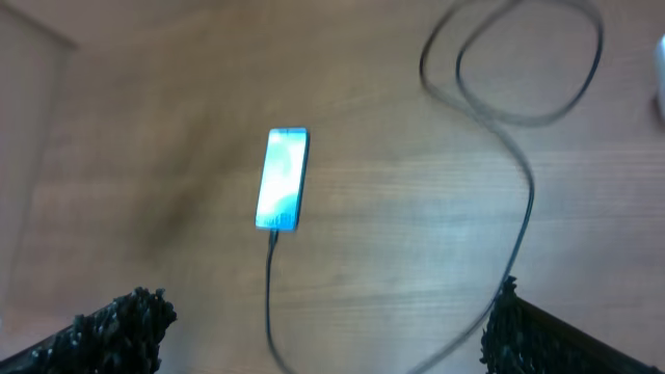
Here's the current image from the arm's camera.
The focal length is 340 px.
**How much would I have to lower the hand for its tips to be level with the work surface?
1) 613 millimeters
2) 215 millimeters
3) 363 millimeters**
3

